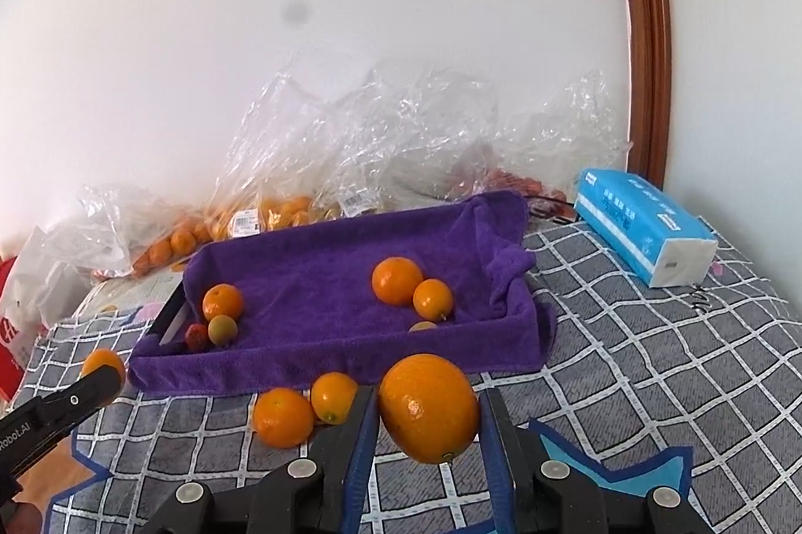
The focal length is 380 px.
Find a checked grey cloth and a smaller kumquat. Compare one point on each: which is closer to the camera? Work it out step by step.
Checked grey cloth: pixel (696, 351), depth ≈ 23.9 cm
Smaller kumquat: pixel (433, 299), depth ≈ 29.0 cm
Compare the depths: 23.9 < 29.0
Answer: checked grey cloth
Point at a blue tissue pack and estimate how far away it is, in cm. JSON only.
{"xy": [641, 223], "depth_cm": 30.2}
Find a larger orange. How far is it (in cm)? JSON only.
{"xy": [397, 281], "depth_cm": 30.3}
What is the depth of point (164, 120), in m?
0.438
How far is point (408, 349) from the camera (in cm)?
24.5
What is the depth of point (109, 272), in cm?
40.5
